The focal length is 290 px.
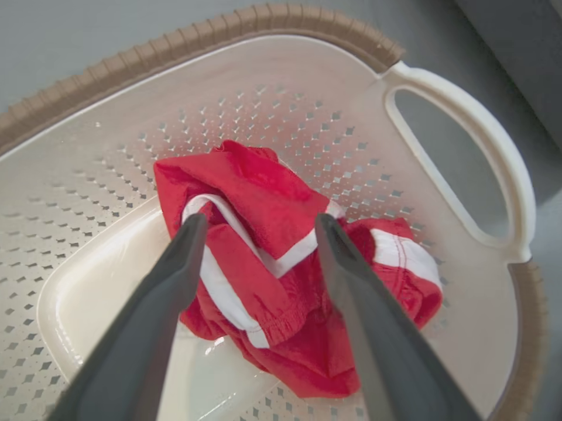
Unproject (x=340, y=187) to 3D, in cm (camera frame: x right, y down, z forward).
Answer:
(4.7, -1.8, 22.6)

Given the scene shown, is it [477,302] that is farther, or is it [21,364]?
[21,364]

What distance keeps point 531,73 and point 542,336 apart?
0.277 meters

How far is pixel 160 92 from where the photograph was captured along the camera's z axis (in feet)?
0.482

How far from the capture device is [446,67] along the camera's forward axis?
347 millimetres

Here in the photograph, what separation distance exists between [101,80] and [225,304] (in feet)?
0.411

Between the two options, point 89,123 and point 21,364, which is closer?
point 89,123

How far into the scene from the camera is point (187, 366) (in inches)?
9.48

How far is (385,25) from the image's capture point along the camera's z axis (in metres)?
0.331

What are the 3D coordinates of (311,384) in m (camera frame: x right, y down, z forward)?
(0.018, 0.102, 0.170)

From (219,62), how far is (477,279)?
0.182 meters

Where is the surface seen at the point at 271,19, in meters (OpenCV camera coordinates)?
(-0.004, -0.092, 0.133)

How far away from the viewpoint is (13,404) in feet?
0.539

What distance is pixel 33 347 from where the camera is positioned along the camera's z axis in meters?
0.197

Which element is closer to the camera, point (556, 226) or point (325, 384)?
point (325, 384)

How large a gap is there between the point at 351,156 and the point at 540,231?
31.9cm

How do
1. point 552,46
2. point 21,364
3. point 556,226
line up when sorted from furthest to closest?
point 556,226 → point 552,46 → point 21,364

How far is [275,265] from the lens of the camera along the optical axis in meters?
0.166

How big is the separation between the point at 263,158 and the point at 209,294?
9.3 centimetres

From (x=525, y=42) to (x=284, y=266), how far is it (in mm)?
313

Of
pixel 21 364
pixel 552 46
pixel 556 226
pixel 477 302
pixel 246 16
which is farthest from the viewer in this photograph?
pixel 556 226

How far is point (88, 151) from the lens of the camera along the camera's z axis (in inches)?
6.01

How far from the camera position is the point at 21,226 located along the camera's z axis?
0.542 feet
